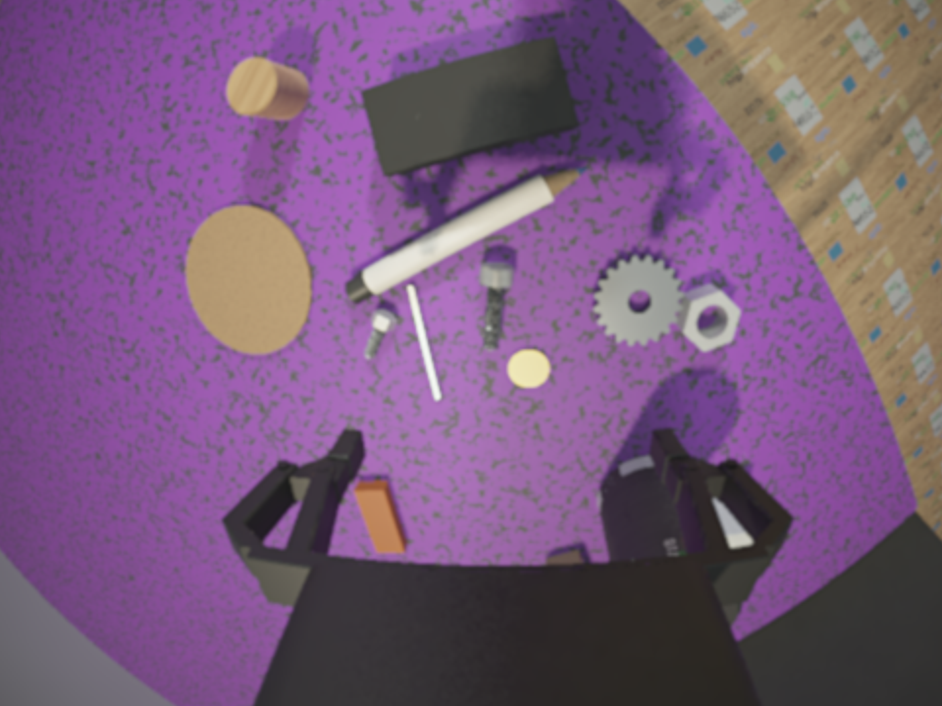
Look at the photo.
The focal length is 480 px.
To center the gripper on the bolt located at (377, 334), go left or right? Left, as far as I can tell.
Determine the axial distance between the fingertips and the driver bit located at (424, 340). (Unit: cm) 11.2 cm from the fingertips.
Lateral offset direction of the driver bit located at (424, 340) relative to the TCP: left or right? Hmm, left.
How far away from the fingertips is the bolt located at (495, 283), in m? I estimate 0.103 m.
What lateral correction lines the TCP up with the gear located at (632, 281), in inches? 2.7 in to the right or so.
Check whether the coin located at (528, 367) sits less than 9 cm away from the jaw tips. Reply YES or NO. NO
